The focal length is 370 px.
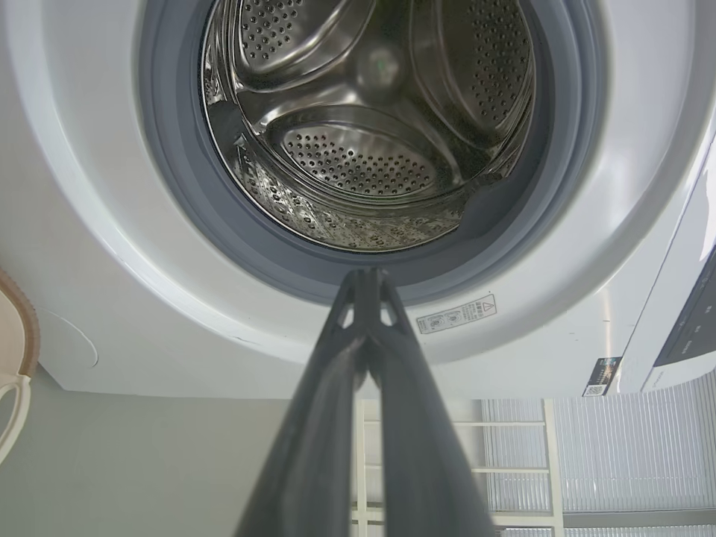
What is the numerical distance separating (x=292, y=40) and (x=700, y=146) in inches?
22.17

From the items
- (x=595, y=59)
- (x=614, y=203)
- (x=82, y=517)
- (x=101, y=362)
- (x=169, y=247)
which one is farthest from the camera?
(x=82, y=517)

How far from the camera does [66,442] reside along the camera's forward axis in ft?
1.78

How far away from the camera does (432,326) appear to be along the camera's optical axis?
15.18 inches

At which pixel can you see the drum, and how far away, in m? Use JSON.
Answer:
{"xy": [361, 156], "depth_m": 0.684}

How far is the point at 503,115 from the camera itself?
582 mm

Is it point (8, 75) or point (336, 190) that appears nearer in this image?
point (8, 75)

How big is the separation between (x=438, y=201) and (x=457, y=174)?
0.07 m

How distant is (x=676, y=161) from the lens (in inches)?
9.68

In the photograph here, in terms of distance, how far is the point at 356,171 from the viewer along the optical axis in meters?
0.70

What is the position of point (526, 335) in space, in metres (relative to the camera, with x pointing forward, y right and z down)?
(0.354, 0.166, 0.066)

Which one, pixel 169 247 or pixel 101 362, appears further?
pixel 101 362

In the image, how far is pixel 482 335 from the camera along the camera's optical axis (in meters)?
0.38

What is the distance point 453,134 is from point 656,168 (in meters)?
0.41

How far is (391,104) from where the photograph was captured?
2.032ft

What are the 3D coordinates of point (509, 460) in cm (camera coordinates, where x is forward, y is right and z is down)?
(232.8, 97.4, 124.0)

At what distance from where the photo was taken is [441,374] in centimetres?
39.7

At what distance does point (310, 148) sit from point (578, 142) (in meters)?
0.51
